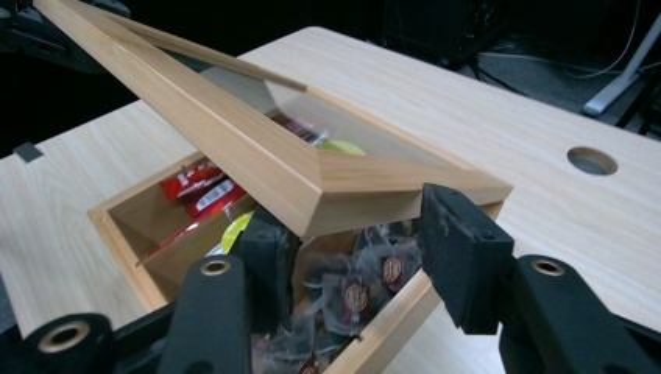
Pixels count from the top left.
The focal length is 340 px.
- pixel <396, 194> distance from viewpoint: 9.6 centimetres
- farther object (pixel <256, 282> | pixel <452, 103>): pixel <452, 103>
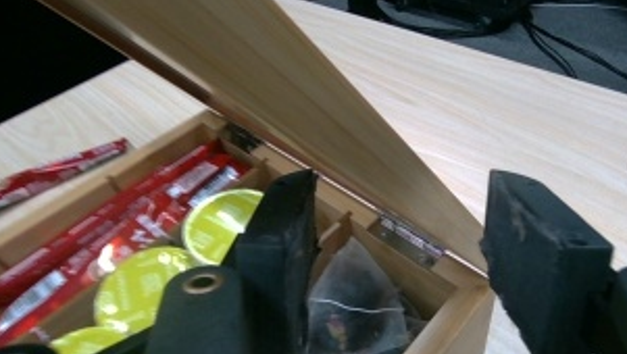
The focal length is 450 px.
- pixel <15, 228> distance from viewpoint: 27.2 centimetres
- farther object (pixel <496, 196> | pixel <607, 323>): pixel <496, 196>
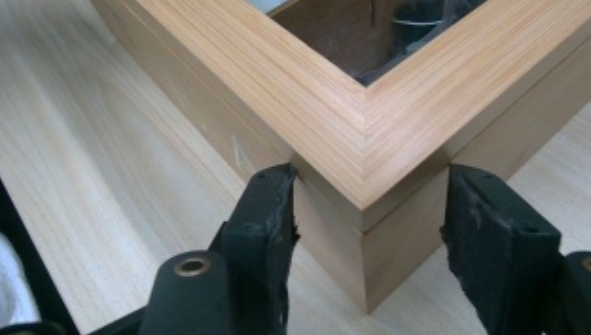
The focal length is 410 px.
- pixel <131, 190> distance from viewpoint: 20.3 centimetres
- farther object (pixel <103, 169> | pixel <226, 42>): pixel <103, 169>
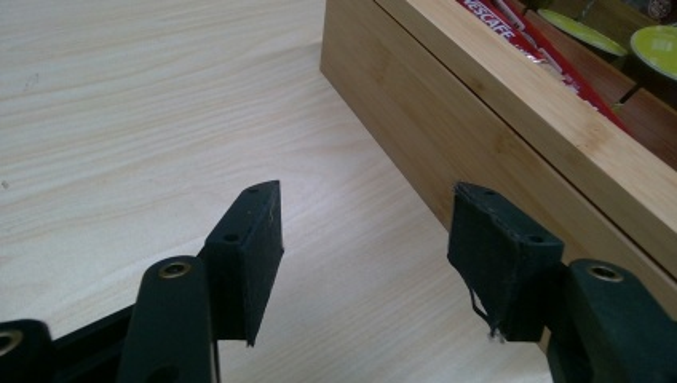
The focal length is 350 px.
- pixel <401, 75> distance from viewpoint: 17.9 centimetres
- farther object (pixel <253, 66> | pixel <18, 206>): pixel <253, 66>
